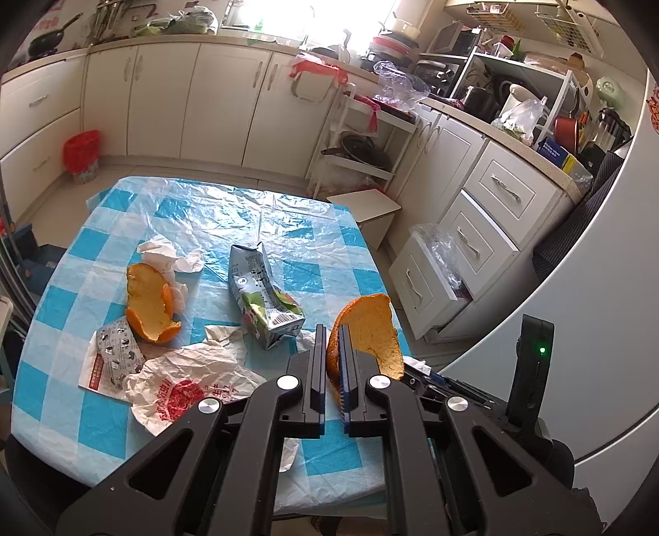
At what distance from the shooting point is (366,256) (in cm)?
43.7

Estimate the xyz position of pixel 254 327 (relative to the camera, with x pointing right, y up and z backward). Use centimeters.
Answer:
(-7.5, -6.1, -25.0)

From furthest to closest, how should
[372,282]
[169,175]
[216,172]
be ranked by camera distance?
[216,172] → [169,175] → [372,282]

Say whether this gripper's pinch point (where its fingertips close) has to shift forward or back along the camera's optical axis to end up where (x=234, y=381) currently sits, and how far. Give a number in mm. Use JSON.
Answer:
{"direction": "forward", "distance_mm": 80}

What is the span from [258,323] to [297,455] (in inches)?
5.27

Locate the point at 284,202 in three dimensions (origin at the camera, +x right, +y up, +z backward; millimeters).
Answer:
(-83, 127, -472)

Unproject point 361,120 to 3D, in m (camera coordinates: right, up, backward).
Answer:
(0.164, 0.715, -1.077)

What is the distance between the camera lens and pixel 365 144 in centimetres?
114.7

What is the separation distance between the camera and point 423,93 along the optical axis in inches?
31.91

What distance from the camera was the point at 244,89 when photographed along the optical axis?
0.951m

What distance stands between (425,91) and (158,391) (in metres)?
1.184

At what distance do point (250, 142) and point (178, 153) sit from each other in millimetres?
414

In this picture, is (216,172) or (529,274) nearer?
(529,274)

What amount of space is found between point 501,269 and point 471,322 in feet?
0.827

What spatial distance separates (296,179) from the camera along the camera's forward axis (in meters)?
1.362

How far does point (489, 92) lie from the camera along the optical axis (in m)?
0.804

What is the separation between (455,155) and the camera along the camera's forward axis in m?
0.802

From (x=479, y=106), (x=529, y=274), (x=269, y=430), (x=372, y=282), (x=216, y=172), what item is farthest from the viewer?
(x=216, y=172)

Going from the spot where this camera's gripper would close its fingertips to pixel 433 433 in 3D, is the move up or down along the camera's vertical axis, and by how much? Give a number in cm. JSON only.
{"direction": "down", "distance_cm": 1.7}

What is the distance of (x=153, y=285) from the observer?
0.749 ft

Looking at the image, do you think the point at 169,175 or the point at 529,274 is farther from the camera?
the point at 169,175

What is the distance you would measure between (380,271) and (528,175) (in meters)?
0.753

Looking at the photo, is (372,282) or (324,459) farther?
(372,282)

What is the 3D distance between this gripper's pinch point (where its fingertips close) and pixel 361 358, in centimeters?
3.8

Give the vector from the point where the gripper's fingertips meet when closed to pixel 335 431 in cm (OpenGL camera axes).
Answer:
(0.8, -12.4, -8.1)

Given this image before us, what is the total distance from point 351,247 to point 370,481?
356 millimetres

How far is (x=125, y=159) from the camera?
3.323 ft
